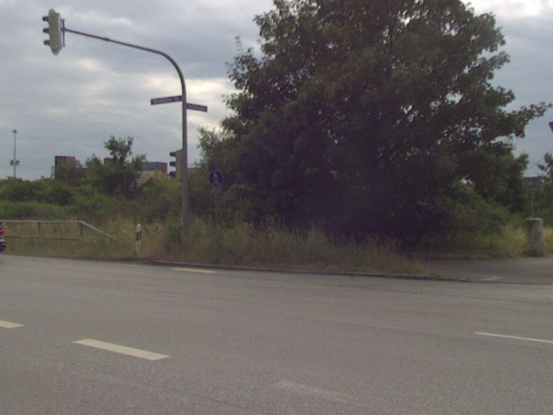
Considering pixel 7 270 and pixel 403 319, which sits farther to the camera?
pixel 7 270

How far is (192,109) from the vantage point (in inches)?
768

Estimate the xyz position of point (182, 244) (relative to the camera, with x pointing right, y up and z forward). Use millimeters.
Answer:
(-2628, -1010, 18653)

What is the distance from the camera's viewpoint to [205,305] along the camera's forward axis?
10.7 meters

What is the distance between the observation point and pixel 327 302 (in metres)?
11.2

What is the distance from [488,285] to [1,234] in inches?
505

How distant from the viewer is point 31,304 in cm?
1080

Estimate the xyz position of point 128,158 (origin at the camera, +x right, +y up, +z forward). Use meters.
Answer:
(-13.22, 4.27, 59.23)

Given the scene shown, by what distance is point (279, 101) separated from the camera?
913 inches

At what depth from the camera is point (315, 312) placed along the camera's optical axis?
992cm

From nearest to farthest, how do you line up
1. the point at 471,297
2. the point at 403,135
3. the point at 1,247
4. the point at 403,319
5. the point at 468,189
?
the point at 403,319 → the point at 471,297 → the point at 1,247 → the point at 403,135 → the point at 468,189

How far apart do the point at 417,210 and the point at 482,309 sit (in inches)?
507

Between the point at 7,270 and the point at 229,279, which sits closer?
the point at 229,279

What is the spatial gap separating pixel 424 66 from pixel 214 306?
1173cm

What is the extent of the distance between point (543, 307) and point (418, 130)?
9859mm

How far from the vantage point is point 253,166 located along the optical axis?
23.9 m

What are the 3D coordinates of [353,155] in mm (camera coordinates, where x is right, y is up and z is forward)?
(2232, 1487, 19732)

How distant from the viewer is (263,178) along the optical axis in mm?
24747

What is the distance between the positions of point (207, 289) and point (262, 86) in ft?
35.3

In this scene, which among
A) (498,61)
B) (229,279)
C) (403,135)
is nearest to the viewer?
(229,279)

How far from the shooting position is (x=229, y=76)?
22265 millimetres

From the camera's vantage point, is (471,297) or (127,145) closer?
(471,297)

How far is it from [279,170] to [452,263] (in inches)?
251
